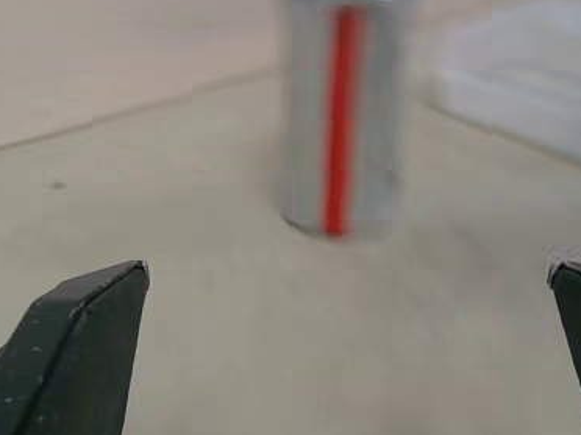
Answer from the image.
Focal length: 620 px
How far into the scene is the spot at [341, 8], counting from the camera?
21.8 centimeters.
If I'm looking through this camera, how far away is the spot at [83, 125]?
35.5 centimeters.
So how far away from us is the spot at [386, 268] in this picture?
23.3 centimeters.
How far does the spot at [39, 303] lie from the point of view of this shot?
7.6 centimeters.
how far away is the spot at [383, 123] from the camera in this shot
24.2 centimeters.
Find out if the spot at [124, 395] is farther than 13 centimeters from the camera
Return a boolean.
False
